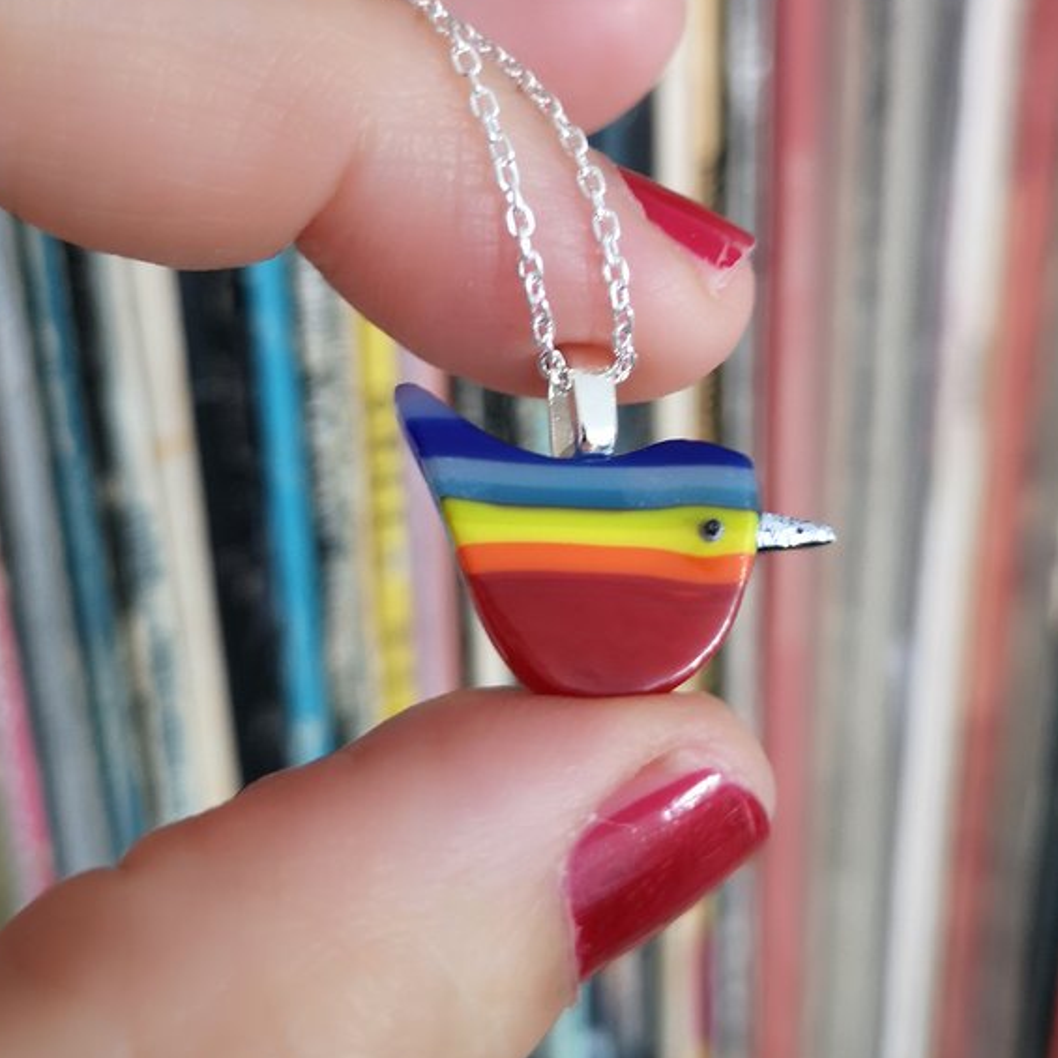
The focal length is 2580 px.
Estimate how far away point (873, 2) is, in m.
0.176
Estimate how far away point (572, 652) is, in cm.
13.6
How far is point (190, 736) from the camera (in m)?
0.171
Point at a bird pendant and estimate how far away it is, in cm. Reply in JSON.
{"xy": [600, 547], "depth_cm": 13.6}
